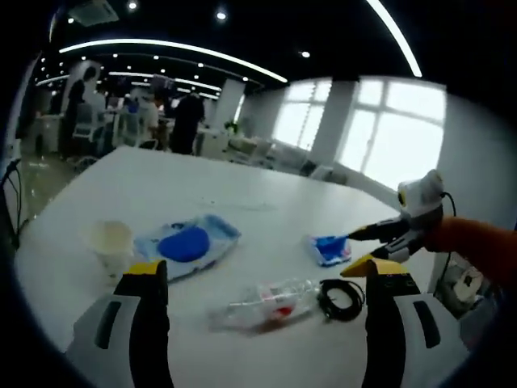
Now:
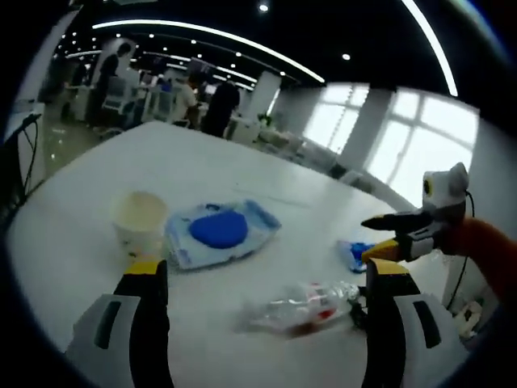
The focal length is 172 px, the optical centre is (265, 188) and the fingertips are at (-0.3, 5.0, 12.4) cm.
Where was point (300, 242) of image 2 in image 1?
[265, 246]
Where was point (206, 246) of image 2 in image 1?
[173, 262]
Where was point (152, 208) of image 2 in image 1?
[121, 234]
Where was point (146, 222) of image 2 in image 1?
[116, 247]
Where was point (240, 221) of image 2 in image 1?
[202, 235]
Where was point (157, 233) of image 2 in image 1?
[128, 255]
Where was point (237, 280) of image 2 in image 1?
[202, 287]
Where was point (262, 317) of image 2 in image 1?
[225, 318]
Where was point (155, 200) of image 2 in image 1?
[123, 227]
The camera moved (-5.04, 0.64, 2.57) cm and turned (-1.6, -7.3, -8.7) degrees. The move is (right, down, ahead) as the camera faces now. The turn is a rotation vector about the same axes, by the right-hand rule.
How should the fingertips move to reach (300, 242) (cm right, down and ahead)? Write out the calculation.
Same point in image 1: (265, 246)
Lens distortion: too large to triangulate
Depth ≈ 35.9 cm
Right of the camera ≈ 7.8 cm
Down from the camera ≈ 11.9 cm
From the fingertips = (right, down, depth) - fingertips = (7.8, 11.9, 35.9) - (-0.3, 5.0, 12.4) = (8.1, 6.9, 23.5) cm
Is that point where the fingertips would close? no
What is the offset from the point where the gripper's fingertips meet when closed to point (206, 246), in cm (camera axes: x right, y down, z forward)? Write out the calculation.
Same point in image 1: (173, 262)
Lens distortion: too large to triangulate
Depth ≈ 23.7 cm
Right of the camera ≈ -8.9 cm
Down from the camera ≈ 8.7 cm
From the fingertips = (right, down, depth) - fingertips = (-8.9, 8.7, 23.7) - (-0.3, 5.0, 12.4) = (-8.6, 3.7, 11.3) cm
Is that point where the fingertips would close? no
